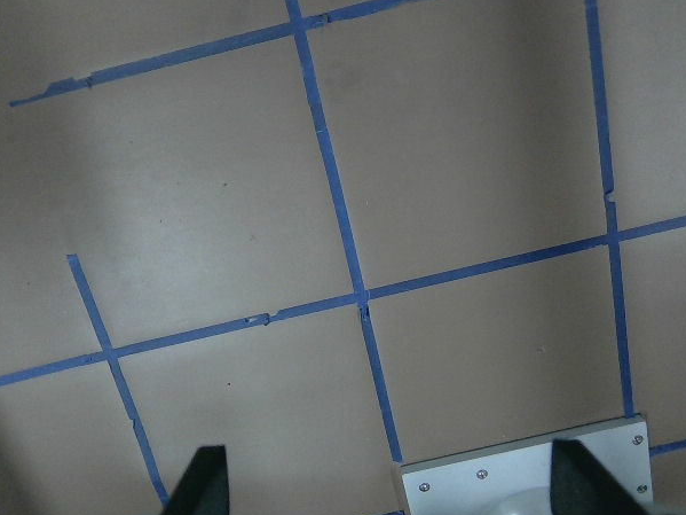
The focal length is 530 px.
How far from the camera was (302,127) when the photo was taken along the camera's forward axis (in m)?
0.459

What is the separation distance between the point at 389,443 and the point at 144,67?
1.373ft

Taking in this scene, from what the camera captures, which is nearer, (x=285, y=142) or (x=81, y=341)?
(x=285, y=142)

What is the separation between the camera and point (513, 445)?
54.0cm

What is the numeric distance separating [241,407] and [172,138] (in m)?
0.265

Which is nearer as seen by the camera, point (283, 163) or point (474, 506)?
point (283, 163)

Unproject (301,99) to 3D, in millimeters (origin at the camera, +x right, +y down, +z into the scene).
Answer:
(-35, -134, 452)

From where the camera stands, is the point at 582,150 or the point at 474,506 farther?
the point at 474,506

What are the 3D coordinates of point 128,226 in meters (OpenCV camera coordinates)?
(-0.192, -0.028, 0.478)

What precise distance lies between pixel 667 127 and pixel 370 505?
0.464 m

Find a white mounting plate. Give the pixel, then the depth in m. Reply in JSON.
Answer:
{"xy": [521, 485], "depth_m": 0.545}

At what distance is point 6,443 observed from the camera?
53.5cm

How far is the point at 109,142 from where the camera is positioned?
1.506ft

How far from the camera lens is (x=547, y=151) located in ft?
1.535

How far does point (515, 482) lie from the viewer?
0.544 m

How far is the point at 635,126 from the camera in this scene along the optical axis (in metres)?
0.463

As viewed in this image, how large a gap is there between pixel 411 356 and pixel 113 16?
0.394 meters

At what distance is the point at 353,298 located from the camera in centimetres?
50.0
